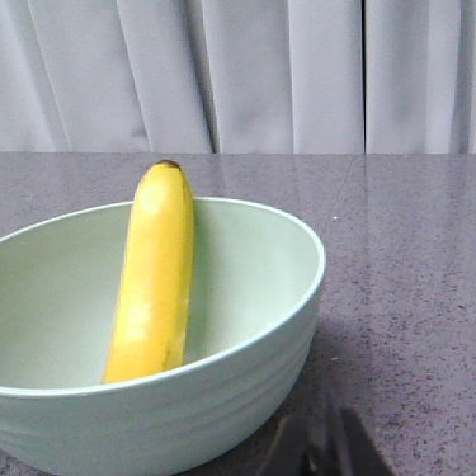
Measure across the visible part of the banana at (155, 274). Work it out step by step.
True size ≈ 4.0 cm
Opposite edges: (122, 269), (191, 280)
Apparent size = √((191 - 122)² + (280 - 269)²) = 70 px
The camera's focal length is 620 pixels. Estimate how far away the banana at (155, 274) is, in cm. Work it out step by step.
Depth = focal length · true size / apparent size = 620 · 4.0 / 70 = 35.4 cm
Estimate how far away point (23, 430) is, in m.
0.251
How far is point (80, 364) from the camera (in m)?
0.383
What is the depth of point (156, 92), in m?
0.783
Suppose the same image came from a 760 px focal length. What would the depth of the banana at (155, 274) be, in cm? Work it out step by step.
Depth = focal length · true size / apparent size = 760 · 4.0 / 70 = 43.4 cm
